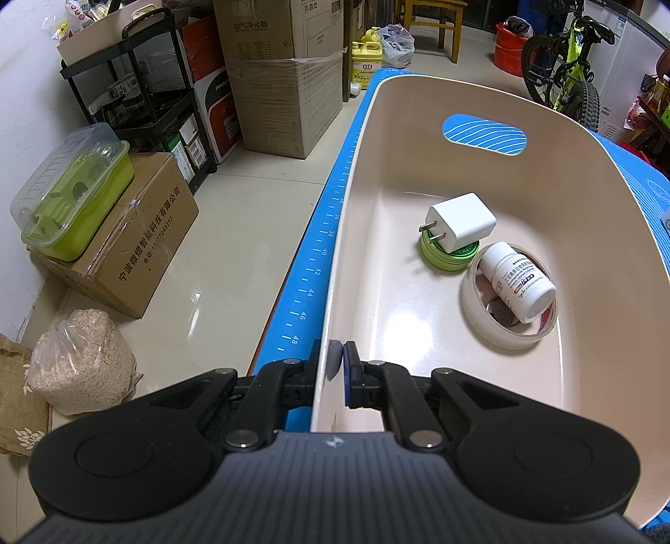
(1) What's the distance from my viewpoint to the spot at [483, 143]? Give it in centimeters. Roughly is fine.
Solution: ~35 centimeters
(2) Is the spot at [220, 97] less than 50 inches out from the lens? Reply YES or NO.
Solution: YES
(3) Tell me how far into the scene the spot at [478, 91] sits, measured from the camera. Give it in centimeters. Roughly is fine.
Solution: ~20 centimeters
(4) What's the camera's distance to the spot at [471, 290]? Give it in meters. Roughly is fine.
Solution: ~0.22 meters
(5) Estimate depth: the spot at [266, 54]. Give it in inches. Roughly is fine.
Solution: ~28 inches
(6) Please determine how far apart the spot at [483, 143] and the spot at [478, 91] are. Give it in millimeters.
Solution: ~167 millimeters
